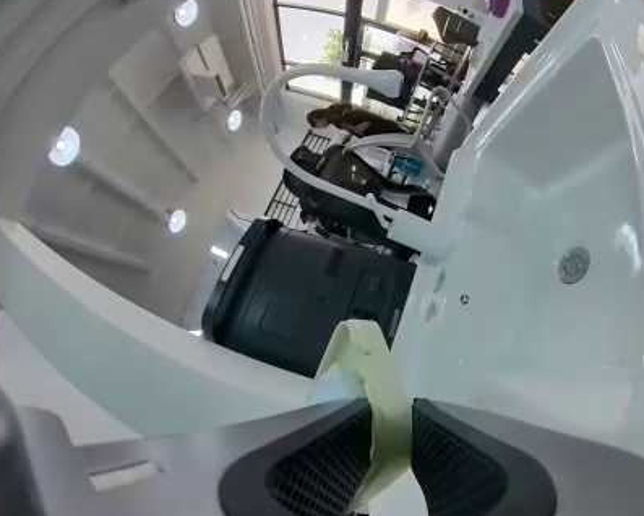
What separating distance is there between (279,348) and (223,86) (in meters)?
6.095

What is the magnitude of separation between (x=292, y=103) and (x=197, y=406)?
7.138 m

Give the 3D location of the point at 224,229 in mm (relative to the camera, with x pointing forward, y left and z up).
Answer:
(5754, 2223, 653)

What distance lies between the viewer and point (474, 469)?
0.161ft

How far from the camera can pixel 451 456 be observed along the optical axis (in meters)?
0.061

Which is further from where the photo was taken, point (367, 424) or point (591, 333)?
point (591, 333)

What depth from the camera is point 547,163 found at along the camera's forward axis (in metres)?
0.293

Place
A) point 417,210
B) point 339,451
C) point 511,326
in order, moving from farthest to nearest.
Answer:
1. point 417,210
2. point 511,326
3. point 339,451

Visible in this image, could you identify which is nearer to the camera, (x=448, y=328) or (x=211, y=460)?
(x=211, y=460)

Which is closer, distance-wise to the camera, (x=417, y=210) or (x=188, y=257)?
(x=417, y=210)

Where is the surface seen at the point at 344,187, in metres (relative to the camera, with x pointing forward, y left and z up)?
(1.264, -0.108, 0.365)

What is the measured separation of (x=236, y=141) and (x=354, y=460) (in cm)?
724.7

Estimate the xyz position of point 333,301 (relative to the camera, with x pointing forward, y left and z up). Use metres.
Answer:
(0.810, -0.034, -0.141)

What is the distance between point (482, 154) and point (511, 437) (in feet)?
1.586

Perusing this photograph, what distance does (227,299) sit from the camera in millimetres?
796

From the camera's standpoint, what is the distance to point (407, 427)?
3.51 inches

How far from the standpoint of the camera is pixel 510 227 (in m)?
0.343

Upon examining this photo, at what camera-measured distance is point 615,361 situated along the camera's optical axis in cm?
13.5

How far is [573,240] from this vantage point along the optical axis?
9.86 inches

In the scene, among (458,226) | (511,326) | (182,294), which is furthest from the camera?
(182,294)

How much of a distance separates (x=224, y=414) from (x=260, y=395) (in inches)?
3.42

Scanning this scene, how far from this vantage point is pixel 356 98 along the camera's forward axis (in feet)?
17.946

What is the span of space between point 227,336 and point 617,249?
3.145 ft
